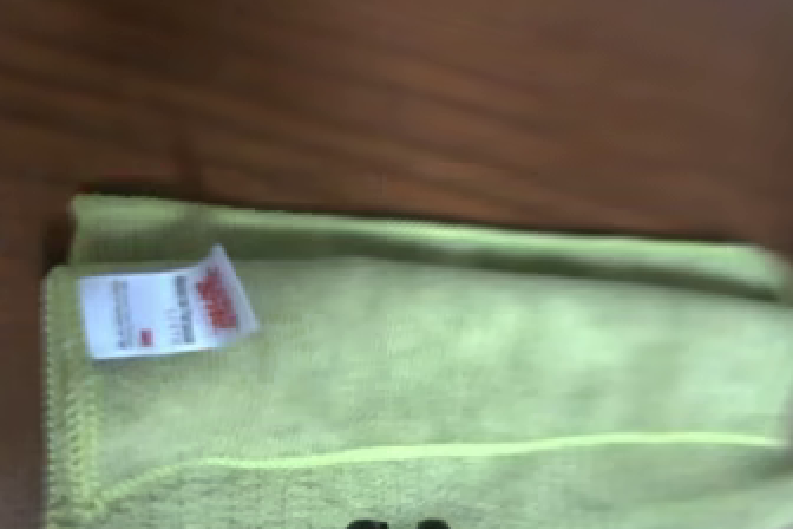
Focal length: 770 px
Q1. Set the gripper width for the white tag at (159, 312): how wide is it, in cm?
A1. 2.0 cm

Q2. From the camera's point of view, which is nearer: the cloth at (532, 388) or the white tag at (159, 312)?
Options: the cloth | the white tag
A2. the white tag

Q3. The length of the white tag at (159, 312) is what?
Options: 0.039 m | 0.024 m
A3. 0.039 m

